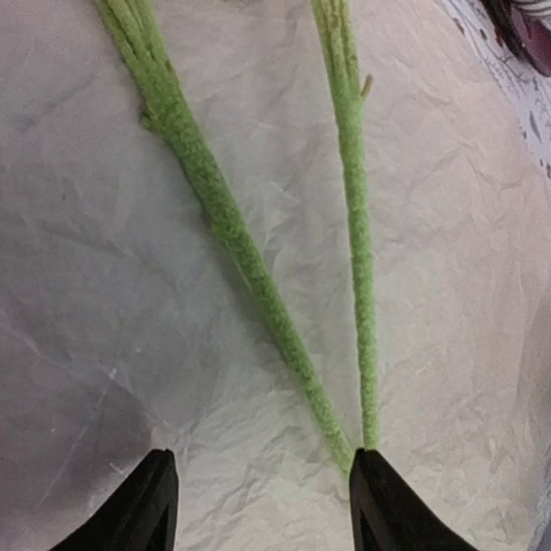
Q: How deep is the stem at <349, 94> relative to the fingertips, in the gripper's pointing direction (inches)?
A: Around 2.3 inches
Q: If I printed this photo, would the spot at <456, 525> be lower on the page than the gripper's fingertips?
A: Yes
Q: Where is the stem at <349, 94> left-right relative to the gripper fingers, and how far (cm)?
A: 2.5 centimetres right
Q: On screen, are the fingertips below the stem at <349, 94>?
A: Yes
